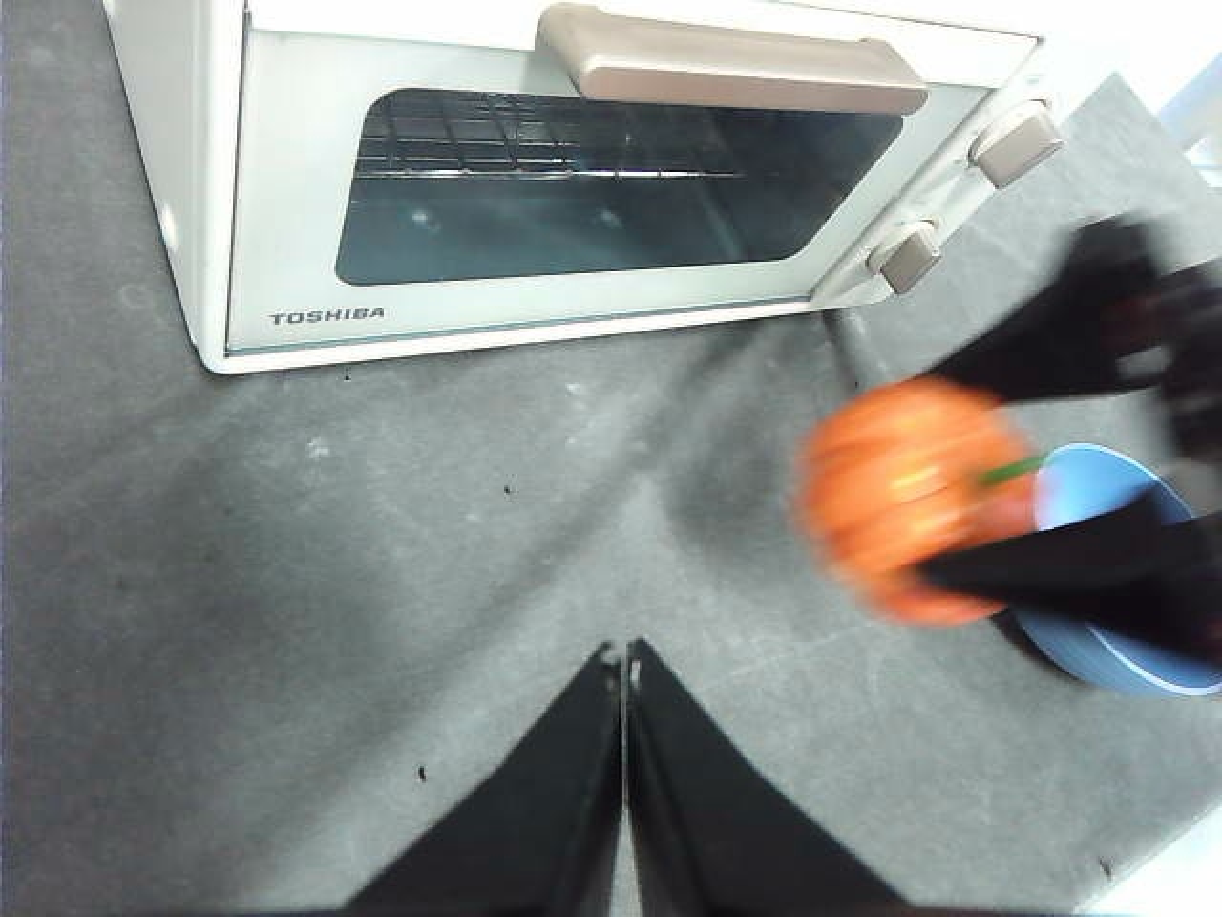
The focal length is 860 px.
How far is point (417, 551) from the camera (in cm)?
34.6
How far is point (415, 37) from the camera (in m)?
0.226
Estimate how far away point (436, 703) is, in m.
0.321
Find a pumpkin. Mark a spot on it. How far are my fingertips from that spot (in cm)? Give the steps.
Where the fingertips would meet: at (632, 668), depth: about 12.3 cm
Pumpkin: at (898, 491), depth: about 27.5 cm
Forward = object depth - fingertip depth = 27.5 - 12.3 = 15.2 cm
Right of the fingertips: about 8.5 cm
Down from the fingertips: about -1.9 cm
Straight-line distance = sqrt(forward^2 + right^2 + down^2) = sqrt(15.2^2 + 8.5^2 + (-1.9)^2) = 17.5 cm
